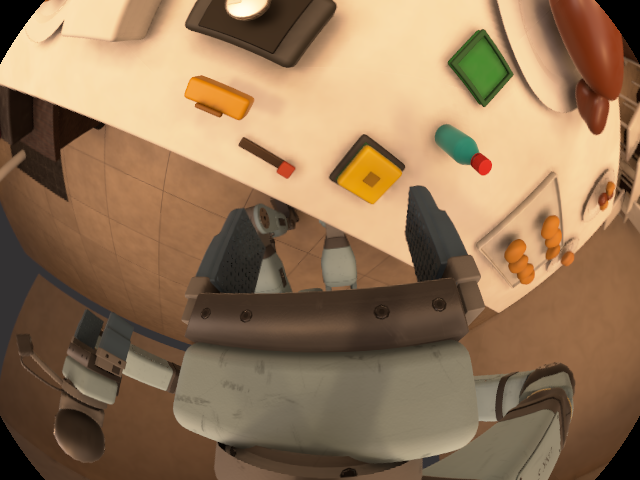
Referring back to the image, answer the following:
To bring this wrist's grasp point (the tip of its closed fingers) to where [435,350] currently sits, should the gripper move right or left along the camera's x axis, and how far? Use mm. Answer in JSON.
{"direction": "right", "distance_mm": 26}

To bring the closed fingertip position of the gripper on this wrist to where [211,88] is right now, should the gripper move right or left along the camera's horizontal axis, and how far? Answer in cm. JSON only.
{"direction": "left", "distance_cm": 13.5}

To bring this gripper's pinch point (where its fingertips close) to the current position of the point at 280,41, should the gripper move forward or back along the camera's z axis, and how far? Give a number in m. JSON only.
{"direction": "forward", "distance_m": 0.059}

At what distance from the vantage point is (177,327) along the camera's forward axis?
3002mm

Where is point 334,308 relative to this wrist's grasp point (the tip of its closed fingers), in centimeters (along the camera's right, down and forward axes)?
(-0.1, 3.2, -6.7)

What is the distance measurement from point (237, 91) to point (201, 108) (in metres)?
0.050

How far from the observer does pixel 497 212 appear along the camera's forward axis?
1.554 feet

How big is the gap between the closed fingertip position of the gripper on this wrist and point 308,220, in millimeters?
1370

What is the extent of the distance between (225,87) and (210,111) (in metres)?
0.037

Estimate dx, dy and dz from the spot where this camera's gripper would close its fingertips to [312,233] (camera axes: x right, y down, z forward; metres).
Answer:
(-0.059, -0.035, 1.449)

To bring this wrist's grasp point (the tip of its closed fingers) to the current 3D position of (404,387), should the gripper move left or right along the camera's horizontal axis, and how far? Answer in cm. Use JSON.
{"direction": "right", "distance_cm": 1.6}

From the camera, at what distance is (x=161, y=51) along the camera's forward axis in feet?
0.658

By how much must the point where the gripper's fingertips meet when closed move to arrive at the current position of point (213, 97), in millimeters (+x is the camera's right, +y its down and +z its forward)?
(-134, -161, 75)

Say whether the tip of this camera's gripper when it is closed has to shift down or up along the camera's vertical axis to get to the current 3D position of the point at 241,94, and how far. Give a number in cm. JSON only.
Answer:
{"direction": "up", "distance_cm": 16.8}

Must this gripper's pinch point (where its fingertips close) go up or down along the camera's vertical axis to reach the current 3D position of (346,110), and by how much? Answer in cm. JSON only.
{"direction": "up", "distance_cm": 20.1}

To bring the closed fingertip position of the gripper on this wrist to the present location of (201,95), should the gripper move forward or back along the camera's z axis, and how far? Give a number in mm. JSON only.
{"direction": "forward", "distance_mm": 70}

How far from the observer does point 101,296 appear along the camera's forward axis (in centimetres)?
245.7

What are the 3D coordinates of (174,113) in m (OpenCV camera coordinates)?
(-0.262, -0.227, 0.289)

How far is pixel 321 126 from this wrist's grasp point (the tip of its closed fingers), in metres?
0.274

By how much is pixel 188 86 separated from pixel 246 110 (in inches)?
3.38
